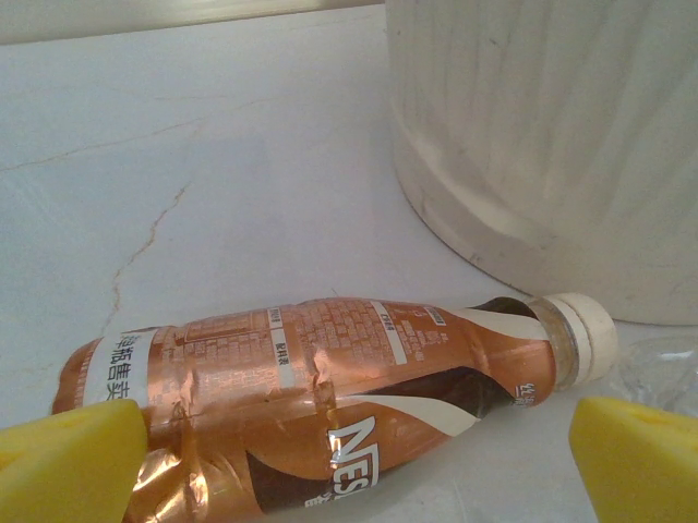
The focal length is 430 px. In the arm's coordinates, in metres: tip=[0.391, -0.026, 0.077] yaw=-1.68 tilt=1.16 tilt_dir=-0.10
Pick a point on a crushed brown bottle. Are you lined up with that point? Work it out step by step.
Crushed brown bottle: pixel (327, 403)
Going straight down, the gripper lands at: (358, 438)
Gap right in the picture: about -0.007 m
Gap up in the picture: about 0.007 m
Picture right, in the arm's axes = (cos(yaw), sin(yaw)) = (cos(-1.68), sin(-1.68)) = (-0.109, -0.994)
Picture up, in the arm's axes = (-sin(yaw), cos(yaw)) = (0.994, -0.109)
Move = gap right * picture right + gap up * picture up = -0.007 * (-0.109, -0.994) + 0.007 * (0.994, -0.109) = (0.008, 0.006) m
Goal = tip + move = (0.391, -0.026) + (0.008, 0.006) = (0.399, -0.020) m
Distance to move = sqrt(0.008^2 + 0.006^2) = 0.010 m
Lined up (within 0.02 m)? 0.010 < 0.02, so yes
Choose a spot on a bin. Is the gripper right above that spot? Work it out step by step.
Bin: pixel (545, 131)
Going straight down, the gripper lands at: (358, 438)
Gap right in the picture: about 0.059 m
Gap up in the picture: about 0.077 m
Picture right, in the arm's axes = (cos(yaw), sin(yaw)) = (cos(-1.68), sin(-1.68)) = (-0.109, -0.994)
Picture up, in the arm's axes = (-sin(yaw), cos(yaw)) = (0.994, -0.109)
Move = gap right * picture right + gap up * picture up = 0.059 * (-0.109, -0.994) + 0.077 * (0.994, -0.109) = (0.070, -0.067) m
Goal = tip + move = (0.391, -0.026) + (0.070, -0.067) = (0.461, -0.093) m
Distance to move = sqrt(0.070^2 + (-0.067)^2) = 0.097 m
Lined up (within 0.02 m)? 0.097 >= 0.02, so no
